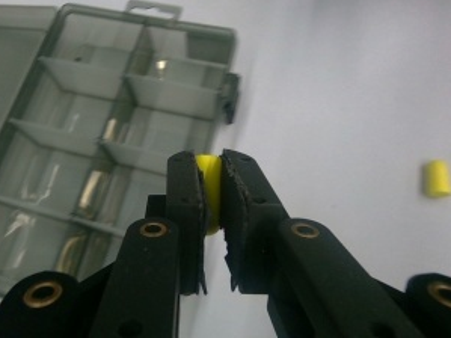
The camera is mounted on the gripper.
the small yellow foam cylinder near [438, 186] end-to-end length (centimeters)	2.4
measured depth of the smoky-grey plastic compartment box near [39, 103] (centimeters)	23.7
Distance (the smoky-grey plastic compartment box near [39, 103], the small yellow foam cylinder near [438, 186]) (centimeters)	27.5
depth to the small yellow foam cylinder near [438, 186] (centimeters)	20.8
